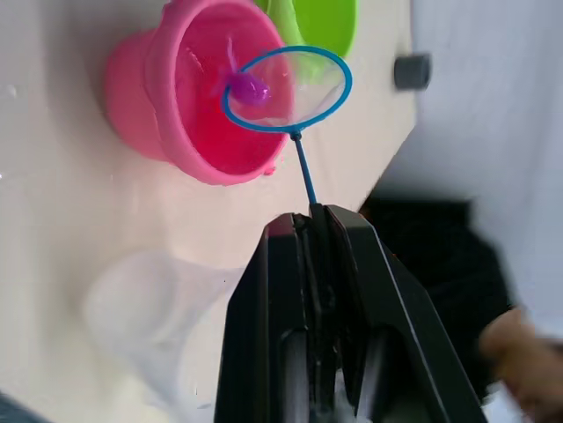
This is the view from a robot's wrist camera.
As far as I can tell, the surface at (104, 221) is 22.9 cm from the camera.
The depth at the surface at (91, 155) is 21.6 cm.
Seen from the camera, the surface at (26, 231) lies at a depth of 19.5 cm.
Measured in 3D, the distance from the surface at (72, 333) to the surface at (48, 62) is 16.6 cm.
Between the surface at (357, 283) and the surface at (91, 155), the distance is 21.0 cm.
The depth of the surface at (72, 333) is 22.1 cm.
